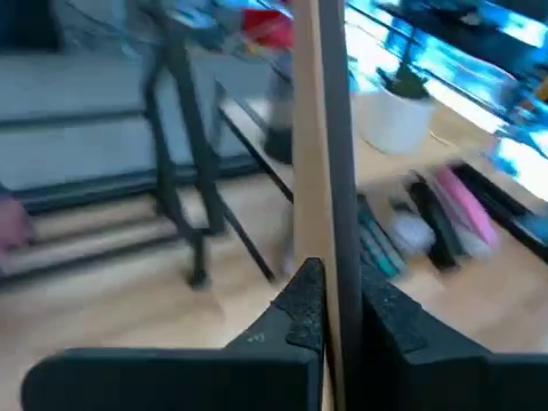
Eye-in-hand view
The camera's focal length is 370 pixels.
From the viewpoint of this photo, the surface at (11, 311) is 0.39 m away.
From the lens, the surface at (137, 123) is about 2.21 m away.
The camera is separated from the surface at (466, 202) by 0.57 m.
